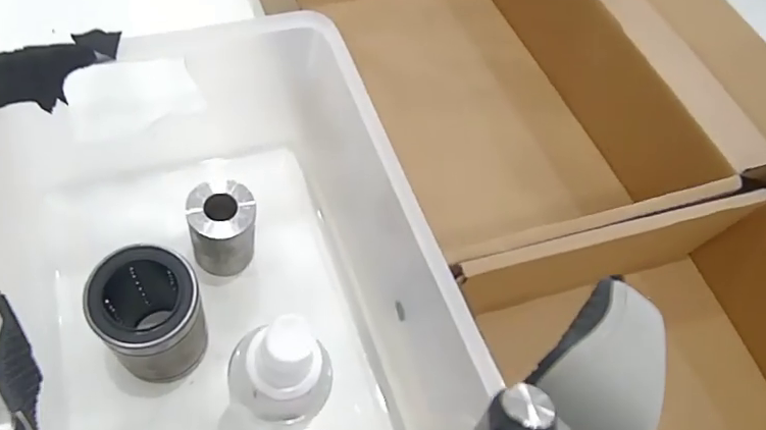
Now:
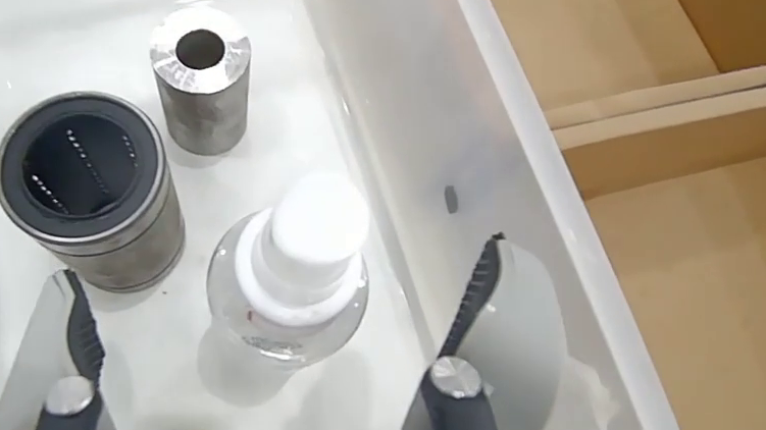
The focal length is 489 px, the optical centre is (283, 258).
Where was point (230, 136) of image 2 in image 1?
[240, 262]
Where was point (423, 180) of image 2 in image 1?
[383, 296]
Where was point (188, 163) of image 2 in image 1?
[210, 282]
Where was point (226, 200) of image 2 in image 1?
[238, 310]
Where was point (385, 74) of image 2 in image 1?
[353, 218]
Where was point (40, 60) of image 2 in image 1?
[100, 207]
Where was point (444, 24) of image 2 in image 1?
[384, 194]
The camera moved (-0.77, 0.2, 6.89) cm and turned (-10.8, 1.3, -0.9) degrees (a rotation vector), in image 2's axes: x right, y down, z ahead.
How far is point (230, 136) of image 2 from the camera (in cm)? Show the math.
Same point in image 1: (240, 262)
Lens distortion: small
Without the rotation = (240, 262) rotated by (10.8, -1.3, 0.9) degrees = (229, 168)
Shift in y = 168 - 136 = 32 px
Pixels from centre = 168 - 258 = -90 px
Depth = (focal length · move down - pixels from centre · move ahead) / shift = (489 · 0.2 - (-90) · 6.89) / 32 = (97.8 - (-620.1)) / 32 = 717.9 / 32 = 22.4 cm
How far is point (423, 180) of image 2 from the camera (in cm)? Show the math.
Same point in image 1: (383, 296)
Lens distortion: small
Without the rotation = (383, 296) rotated by (10.8, -1.3, 0.9) degrees = (372, 205)
Shift in x = 372 - 423 = -51 px
Pixels from centre = 372 - 283 = 89 px
Depth = (focal length · move right - pixels from centre · move ahead) / shift = (489 · (-0.77) - 89 · 6.89) / (-51) = (-376.53 - 613.21) / (-51) = -989.74 / (-51) = 19.4 cm
